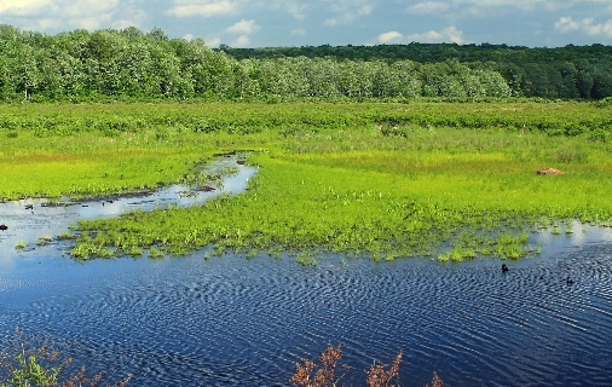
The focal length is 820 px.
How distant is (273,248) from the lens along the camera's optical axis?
27241mm

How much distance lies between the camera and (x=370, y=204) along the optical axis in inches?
1359

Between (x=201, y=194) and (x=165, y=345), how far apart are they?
21.0 meters

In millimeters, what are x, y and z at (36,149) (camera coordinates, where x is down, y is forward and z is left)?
(-3050, 55904, 18680)

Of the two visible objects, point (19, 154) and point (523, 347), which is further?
point (19, 154)

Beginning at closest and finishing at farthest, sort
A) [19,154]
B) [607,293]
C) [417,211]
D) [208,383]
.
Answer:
[208,383], [607,293], [417,211], [19,154]

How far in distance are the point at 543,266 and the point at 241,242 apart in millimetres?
9654

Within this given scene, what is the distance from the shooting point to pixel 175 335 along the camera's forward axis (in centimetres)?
1866

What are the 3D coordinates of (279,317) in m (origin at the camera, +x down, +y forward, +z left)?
(3.00, 20.09, 0.65)

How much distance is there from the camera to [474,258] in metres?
26.5

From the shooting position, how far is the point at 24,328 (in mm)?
18884

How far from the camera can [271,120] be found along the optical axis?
7869 centimetres

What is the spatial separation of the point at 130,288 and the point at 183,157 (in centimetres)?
3175

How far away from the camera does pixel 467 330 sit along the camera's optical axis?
1938 centimetres

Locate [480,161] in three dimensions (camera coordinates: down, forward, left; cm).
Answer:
(-194, 5016, -1040)

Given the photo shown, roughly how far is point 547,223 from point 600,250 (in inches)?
186

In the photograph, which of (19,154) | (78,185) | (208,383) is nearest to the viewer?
(208,383)

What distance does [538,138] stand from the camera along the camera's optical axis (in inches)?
2471

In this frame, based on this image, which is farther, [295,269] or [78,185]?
[78,185]

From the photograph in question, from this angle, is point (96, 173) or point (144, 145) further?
point (144, 145)

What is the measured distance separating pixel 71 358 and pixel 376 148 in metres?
42.5

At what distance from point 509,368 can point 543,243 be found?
41.4ft

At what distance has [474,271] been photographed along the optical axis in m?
24.9
